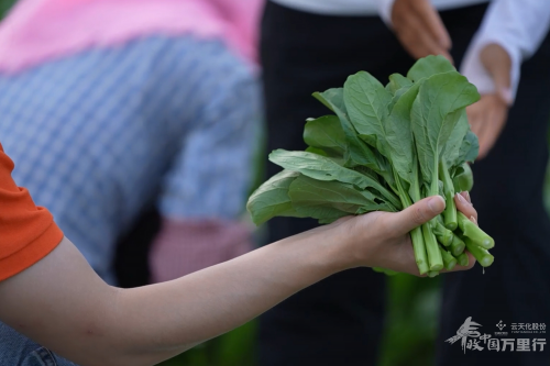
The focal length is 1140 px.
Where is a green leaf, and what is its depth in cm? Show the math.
Pixel: (327, 170)
Endpoints: (271, 153), (398, 201)
Size in the image = sqrt((398 - 271)**2 + (201 - 153)**2) = 136 px
Real size ~ 13.5 cm
Depth = focal length * real size / size in the image = 1140 * 13.5 / 136 = 113.2 cm
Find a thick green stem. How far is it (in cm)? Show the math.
Pixel: (414, 232)
Endpoints: (394, 170), (426, 273)
Size in the image = sqrt((426 - 394)**2 + (273 - 170)**2) = 108 px
Real size ~ 10.3 cm
Depth = focal length * real size / size in the image = 1140 * 10.3 / 108 = 108.7 cm
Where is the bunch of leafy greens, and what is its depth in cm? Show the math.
Pixel: (386, 159)
Endpoints: (250, 197), (476, 151)
Size in the image = sqrt((476 - 250)**2 + (197 - 151)**2) = 231 px
Real size ~ 23.4 cm
Depth = focal length * real size / size in the image = 1140 * 23.4 / 231 = 115.5 cm
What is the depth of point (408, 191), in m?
1.152
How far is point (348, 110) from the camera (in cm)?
116.0
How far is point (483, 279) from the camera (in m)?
1.527
